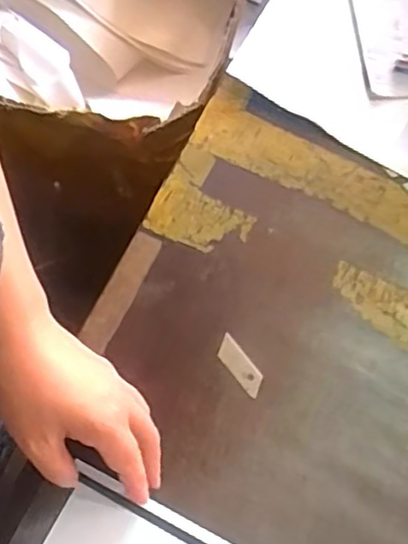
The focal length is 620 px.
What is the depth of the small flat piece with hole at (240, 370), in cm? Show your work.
Opposite edges: (220, 342), (259, 391)
Real size ≈ 4.8 cm
Size in pixels = √((259 − 220)² + (391 − 342)²) = 63 px
Depth = focal length × real size / size in pixels = 620 × 4.8 / 63 = 47.2 cm
